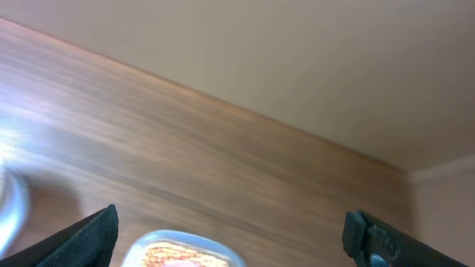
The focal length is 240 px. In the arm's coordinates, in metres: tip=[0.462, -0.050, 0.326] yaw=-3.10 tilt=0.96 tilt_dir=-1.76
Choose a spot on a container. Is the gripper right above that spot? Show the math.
Container: pixel (154, 245)
Spot straight below the gripper: (172, 249)
Gap right in the image ≈ -0.026 m
Gap up in the image ≈ 0.004 m
Image right, in the arm's axes = (cos(yaw), sin(yaw)) = (cos(-3.10), sin(-3.10)) = (-0.999, -0.042)
Image up, in the arm's axes = (-sin(yaw), cos(yaw)) = (0.042, -0.999)
Move = gap right * image right + gap up * image up = -0.026 * (-0.999, -0.042) + 0.004 * (0.042, -0.999) = (0.026, -0.003) m
Goal = tip + move = (0.462, -0.050) + (0.026, -0.003) = (0.488, -0.053) m
Distance to move = sqrt(0.026^2 + (-0.003)^2) = 0.026 m
Lined up (within 0.02 m)? 0.026 >= 0.02, so no
